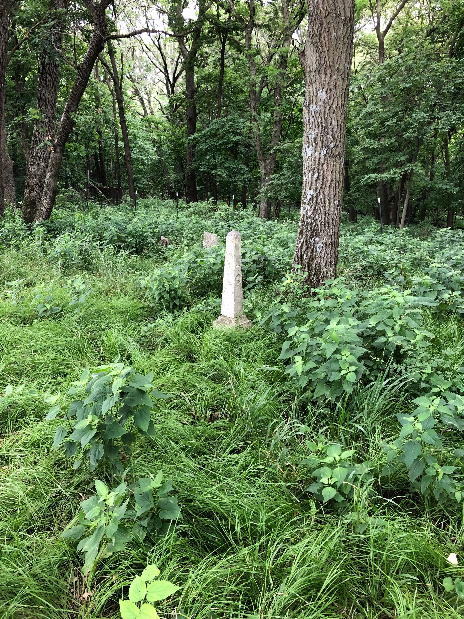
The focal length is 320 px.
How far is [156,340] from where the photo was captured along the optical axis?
11.2 ft

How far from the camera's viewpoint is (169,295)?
3.99 m

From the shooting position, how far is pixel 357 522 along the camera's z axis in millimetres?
1537

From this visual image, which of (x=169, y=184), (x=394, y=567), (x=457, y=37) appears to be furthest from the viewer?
(x=169, y=184)

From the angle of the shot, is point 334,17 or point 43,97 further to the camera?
point 43,97

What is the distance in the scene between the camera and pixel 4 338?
127 inches

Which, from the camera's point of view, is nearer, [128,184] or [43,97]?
[43,97]

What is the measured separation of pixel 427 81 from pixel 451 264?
839 centimetres

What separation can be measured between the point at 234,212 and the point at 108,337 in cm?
850

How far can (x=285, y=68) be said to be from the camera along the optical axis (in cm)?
1216

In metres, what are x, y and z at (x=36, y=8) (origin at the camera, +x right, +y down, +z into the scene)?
(-5.31, -8.17, 8.76)

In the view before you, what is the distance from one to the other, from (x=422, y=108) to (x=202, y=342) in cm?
1043

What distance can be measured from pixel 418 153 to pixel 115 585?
1248 cm

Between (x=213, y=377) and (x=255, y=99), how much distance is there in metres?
13.6

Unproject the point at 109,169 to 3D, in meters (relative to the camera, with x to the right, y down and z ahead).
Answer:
(-10.17, -11.56, 26.70)

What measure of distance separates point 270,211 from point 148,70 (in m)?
17.1

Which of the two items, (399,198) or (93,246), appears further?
(399,198)

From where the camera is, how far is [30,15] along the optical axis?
9273 mm

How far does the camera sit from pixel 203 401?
2492 millimetres

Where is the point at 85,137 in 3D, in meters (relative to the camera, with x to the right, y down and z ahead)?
(-4.77, -5.60, 10.52)

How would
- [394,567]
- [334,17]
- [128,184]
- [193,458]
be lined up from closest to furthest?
[394,567], [193,458], [334,17], [128,184]

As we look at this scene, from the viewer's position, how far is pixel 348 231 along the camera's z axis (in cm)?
942

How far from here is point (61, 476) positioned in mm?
1866
